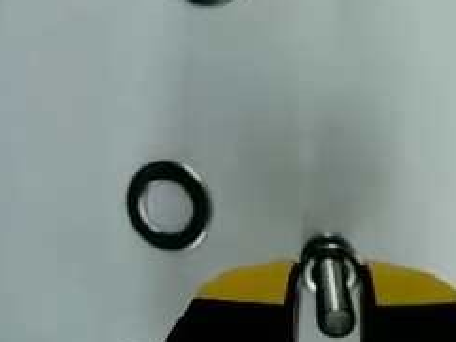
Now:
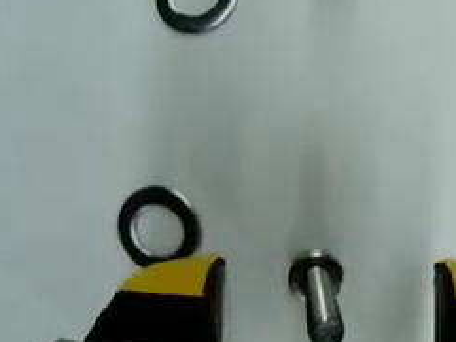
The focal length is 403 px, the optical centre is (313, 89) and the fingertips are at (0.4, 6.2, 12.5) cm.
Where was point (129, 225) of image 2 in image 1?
[138, 200]
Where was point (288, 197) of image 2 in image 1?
[303, 176]
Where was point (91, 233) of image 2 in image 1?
[101, 212]
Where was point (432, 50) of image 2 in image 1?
[453, 28]
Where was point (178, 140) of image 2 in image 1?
[193, 115]
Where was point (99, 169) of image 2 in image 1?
[109, 143]
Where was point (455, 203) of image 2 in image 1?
out of view
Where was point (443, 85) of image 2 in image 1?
out of view
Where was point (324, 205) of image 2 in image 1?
[339, 185]
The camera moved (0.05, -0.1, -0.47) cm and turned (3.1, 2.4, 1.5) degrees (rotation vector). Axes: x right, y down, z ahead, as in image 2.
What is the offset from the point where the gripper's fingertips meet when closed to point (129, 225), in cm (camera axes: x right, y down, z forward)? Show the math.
Same point in image 1: (138, 200)
Lens distortion: too large to triangulate
Estimated depth ≈ 14.3 cm
Right of the camera ≈ -7.4 cm
Down from the camera ≈ 5.4 cm
From the fingertips = (right, down, depth) - fingertips = (-7.4, 5.4, 14.3) - (0.4, 6.2, 12.5) = (-7.8, -0.8, 1.8) cm
Is that point where the fingertips would close? no
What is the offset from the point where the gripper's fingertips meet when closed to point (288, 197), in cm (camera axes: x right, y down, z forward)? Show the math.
Same point in image 1: (303, 176)
Lens distortion: small
Corrected for the turn = (303, 176) rotated by (-3.1, -2.4, -1.5) degrees = (288, 200)
Disparity in y = 200 - 197 = 3 px, too small to triangulate
Estimated depth ≈ 14.9 cm
Right of the camera = (x - centre x) × depth / focal length = (288 - 313) × 14.9 / 403 = -0.9 cm
Down from the camera = (y - centre y) × depth / focal length = (197 - 89) × 14.9 / 403 = 4.0 cm
From the fingertips = (right, down, depth) - fingertips = (-0.9, 4.0, 14.9) - (0.4, 6.2, 12.5) = (-1.3, -2.2, 2.4) cm
Is that point where the fingertips would close? no
